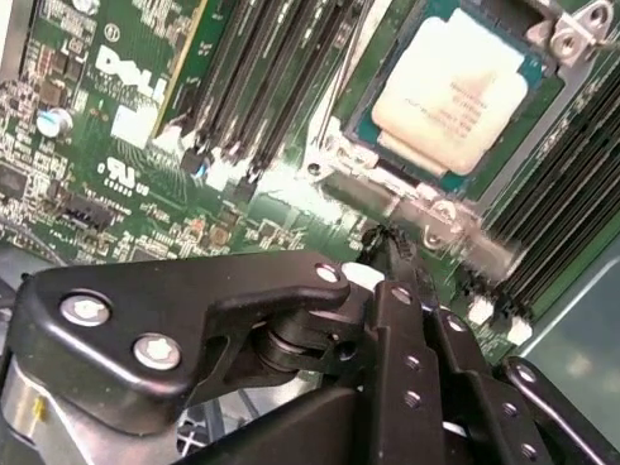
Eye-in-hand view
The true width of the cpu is 0.043 m.
